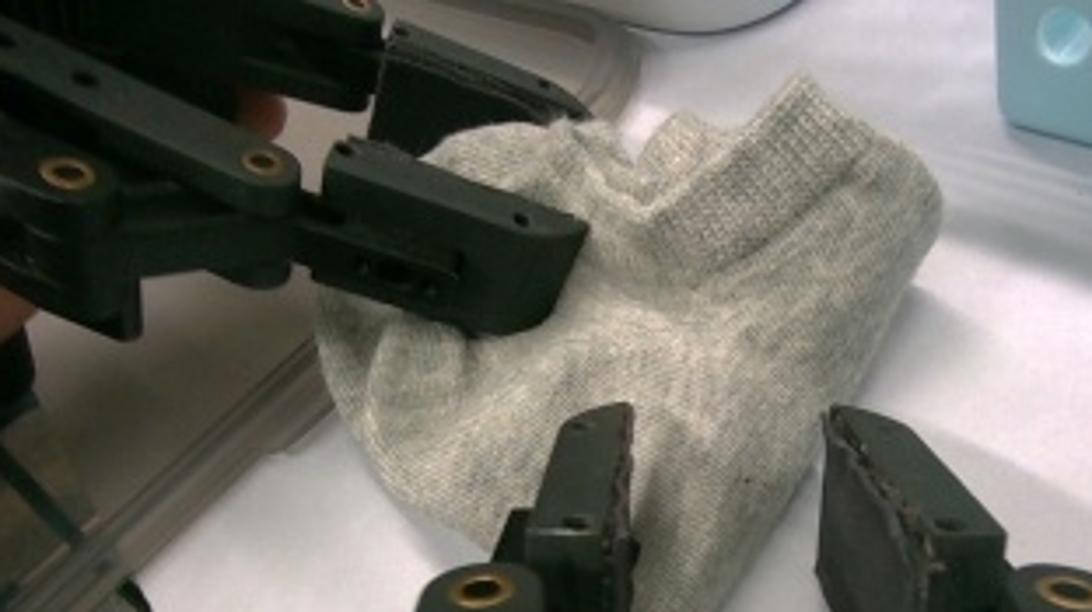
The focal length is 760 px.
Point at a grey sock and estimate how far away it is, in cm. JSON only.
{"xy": [764, 222], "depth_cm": 9.9}
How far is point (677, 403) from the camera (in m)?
0.10
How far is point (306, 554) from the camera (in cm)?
14.2
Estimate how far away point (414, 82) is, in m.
0.14
